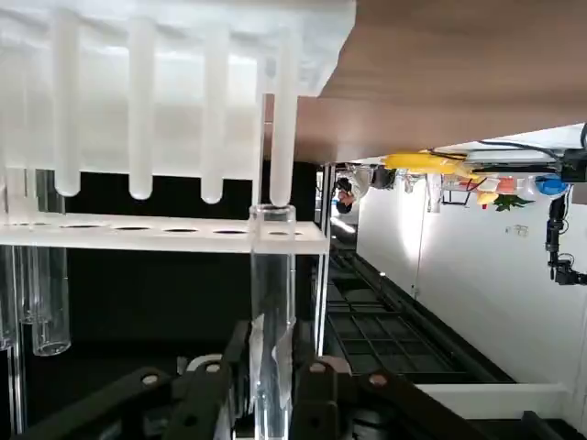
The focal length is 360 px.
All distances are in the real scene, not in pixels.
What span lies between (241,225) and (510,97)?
0.20 meters

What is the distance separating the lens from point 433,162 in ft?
2.42

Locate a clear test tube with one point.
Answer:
(272, 293)

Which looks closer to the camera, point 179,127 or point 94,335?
point 179,127

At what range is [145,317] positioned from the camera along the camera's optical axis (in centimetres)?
139.2

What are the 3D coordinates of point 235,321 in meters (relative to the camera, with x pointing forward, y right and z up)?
(1.437, -0.242, -0.389)

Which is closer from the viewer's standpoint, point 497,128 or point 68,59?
point 68,59

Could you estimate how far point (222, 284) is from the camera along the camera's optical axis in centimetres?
141.3

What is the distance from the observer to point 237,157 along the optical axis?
0.18 meters

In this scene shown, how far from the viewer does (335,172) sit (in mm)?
1374

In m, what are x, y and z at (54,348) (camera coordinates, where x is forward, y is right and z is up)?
(0.173, -0.118, -0.061)

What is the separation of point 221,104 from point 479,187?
0.95 m

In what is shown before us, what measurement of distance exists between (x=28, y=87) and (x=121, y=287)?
135.4 centimetres

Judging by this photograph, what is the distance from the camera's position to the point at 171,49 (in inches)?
5.86

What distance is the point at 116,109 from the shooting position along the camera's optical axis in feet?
0.56

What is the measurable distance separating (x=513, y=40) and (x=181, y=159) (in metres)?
0.16

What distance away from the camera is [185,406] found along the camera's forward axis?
85 mm

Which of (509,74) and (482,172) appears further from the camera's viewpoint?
(482,172)
